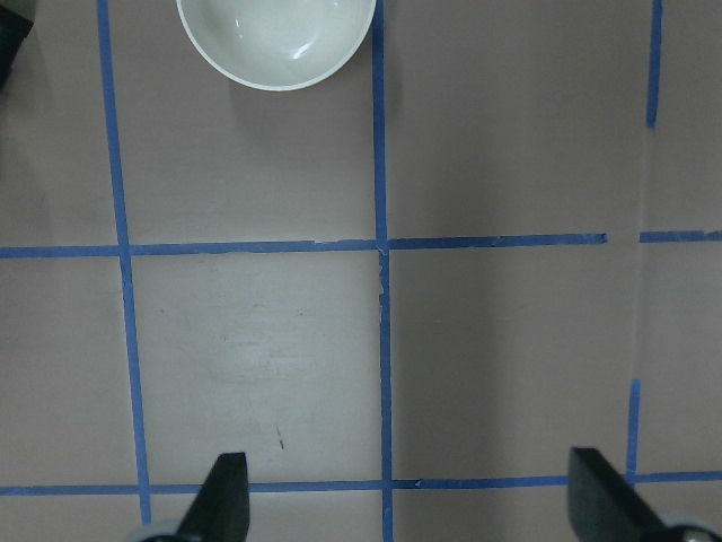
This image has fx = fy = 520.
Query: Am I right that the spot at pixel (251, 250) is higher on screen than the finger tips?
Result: yes
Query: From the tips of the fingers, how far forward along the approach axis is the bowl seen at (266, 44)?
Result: 32.6cm
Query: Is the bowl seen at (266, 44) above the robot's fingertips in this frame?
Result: yes
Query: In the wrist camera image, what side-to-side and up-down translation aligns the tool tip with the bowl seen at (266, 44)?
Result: 10.0cm to the left, then 22.3cm up
